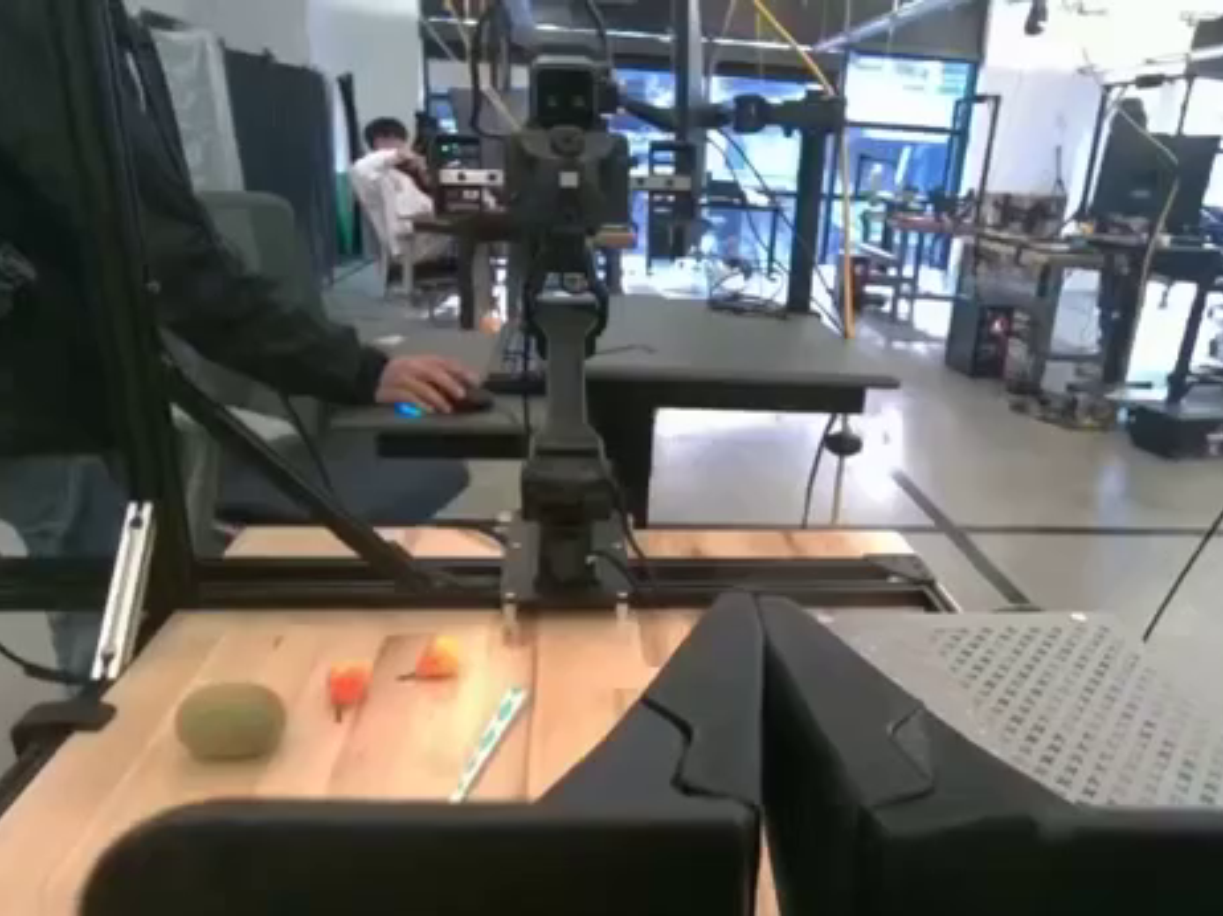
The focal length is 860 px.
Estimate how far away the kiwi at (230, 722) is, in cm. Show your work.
Physical size ~ 5.1 cm
Edges: (230, 684), (230, 758)
Size in pixels = 758 - 684 = 74 px
Distance = focal length * physical size / size in pixels = 860 * 5.1 / 74 = 59.3 cm
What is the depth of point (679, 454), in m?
3.847
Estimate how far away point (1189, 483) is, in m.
3.849
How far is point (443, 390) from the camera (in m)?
1.172
